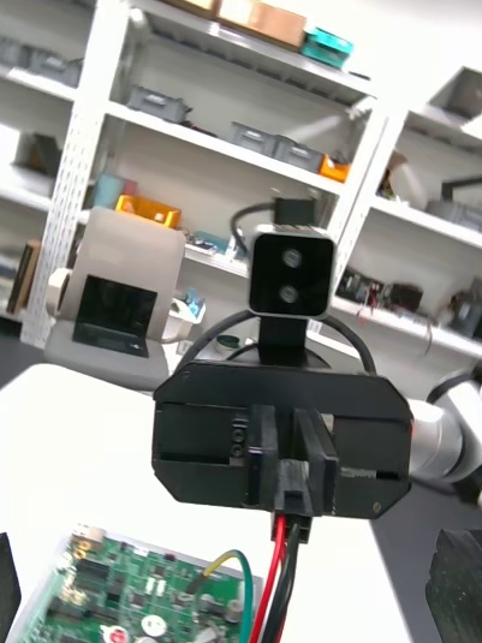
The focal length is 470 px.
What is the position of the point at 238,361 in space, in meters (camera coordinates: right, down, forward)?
(-0.001, 0.021, 0.245)

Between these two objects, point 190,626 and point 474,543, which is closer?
point 474,543

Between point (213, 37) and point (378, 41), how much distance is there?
0.88 m

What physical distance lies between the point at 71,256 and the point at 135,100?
87.2 centimetres

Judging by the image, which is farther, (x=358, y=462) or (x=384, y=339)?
(x=384, y=339)

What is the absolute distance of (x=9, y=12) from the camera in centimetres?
251.3

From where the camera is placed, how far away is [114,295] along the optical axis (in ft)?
6.52

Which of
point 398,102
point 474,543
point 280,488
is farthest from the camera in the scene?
point 398,102

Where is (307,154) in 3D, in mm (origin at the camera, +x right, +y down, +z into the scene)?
(344, -870, 2479)

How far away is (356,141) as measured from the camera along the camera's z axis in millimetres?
2513

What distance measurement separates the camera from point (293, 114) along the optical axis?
2.67 meters

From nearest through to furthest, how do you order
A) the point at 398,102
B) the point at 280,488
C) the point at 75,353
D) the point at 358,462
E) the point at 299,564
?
the point at 280,488, the point at 358,462, the point at 299,564, the point at 75,353, the point at 398,102

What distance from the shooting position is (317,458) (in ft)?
0.53

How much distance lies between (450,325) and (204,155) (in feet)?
5.72

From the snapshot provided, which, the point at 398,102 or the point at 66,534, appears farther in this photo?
the point at 398,102

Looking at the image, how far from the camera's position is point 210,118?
268.1cm

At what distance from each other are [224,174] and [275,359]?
2.67 metres

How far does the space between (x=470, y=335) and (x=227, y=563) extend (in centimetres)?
260.4

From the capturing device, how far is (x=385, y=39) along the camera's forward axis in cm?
246.3

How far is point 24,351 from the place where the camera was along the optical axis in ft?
8.18

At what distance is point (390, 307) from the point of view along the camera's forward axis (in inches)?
109.56

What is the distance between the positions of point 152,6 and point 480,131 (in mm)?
1632

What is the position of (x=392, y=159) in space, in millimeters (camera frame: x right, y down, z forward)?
(811, -869, 2550)
